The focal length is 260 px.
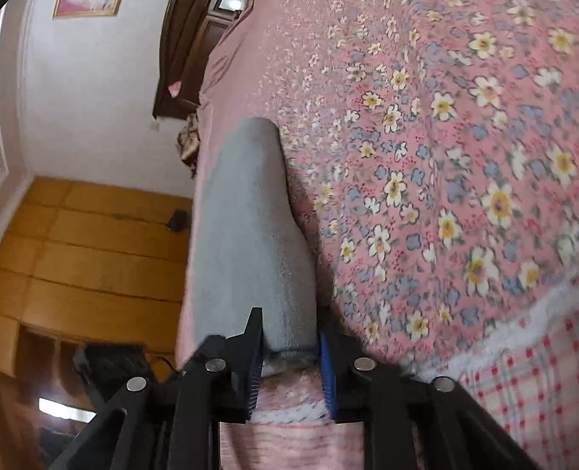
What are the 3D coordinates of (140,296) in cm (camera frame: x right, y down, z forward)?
(-143.8, 57.4, 219.9)

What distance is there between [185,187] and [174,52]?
63.38 inches

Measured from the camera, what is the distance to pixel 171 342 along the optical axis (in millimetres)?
2134

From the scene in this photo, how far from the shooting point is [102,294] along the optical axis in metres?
2.019

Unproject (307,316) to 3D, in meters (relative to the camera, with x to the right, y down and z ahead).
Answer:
(0.007, 0.031, 0.096)

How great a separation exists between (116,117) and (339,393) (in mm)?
2910

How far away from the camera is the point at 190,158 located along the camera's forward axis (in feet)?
6.661

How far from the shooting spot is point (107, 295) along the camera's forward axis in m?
2.039

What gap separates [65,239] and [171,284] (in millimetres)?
1345

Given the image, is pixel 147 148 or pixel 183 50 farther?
pixel 147 148

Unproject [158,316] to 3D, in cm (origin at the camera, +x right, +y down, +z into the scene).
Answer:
(-123.9, 76.0, 219.5)

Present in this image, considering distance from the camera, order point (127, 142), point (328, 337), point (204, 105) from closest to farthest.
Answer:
point (328, 337), point (204, 105), point (127, 142)

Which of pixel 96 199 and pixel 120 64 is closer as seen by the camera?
pixel 120 64

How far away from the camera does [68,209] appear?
2.238 m

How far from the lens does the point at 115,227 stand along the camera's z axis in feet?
7.988

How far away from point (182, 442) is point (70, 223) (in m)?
3.215

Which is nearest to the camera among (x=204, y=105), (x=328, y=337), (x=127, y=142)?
(x=328, y=337)

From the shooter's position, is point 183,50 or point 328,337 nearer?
point 328,337

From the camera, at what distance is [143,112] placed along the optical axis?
208.0 centimetres

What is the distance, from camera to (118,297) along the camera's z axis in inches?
82.05

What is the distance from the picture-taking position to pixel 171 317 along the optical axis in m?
2.250

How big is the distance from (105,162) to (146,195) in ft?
2.204

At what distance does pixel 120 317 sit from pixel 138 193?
1.506 meters
